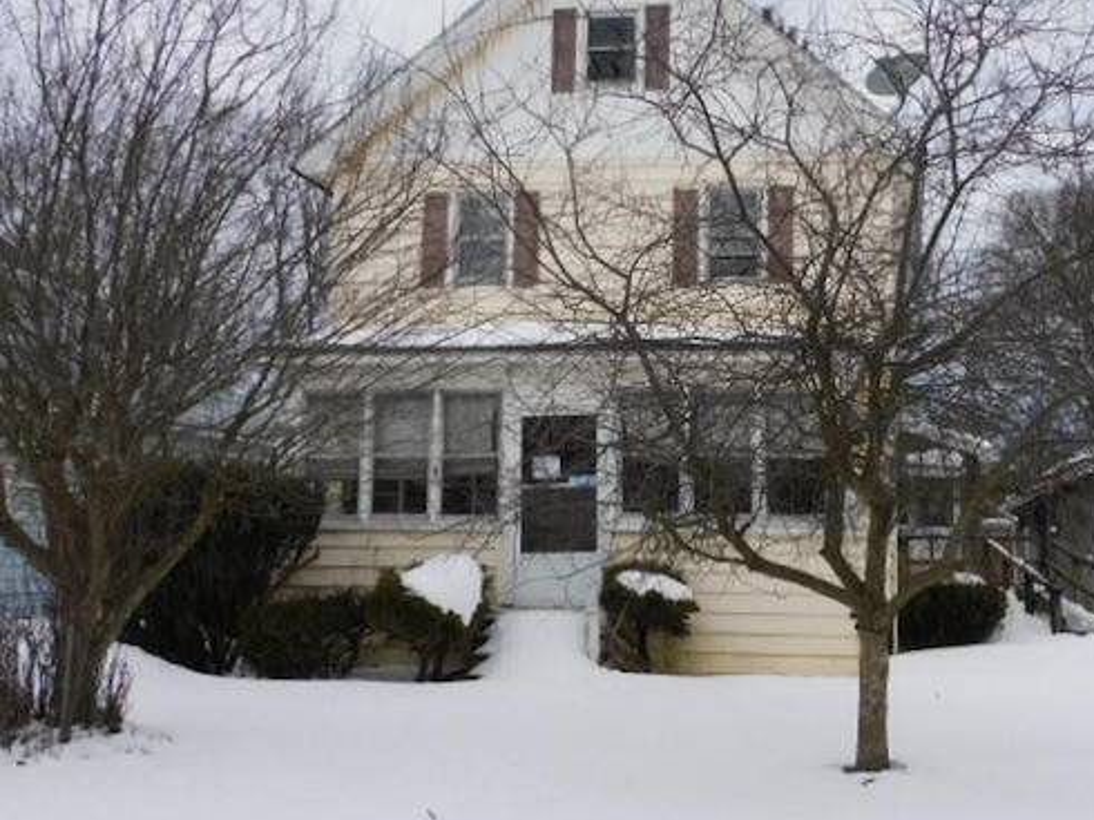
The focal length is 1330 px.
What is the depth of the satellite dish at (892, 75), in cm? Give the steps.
Edges: (866, 73), (926, 73)
True size ≈ 33.9 cm
Size in the image = 926 − 866 = 60 px
Distance = focal length × true size / size in the image = 1330 × 33.9 / 60 = 751.5 cm
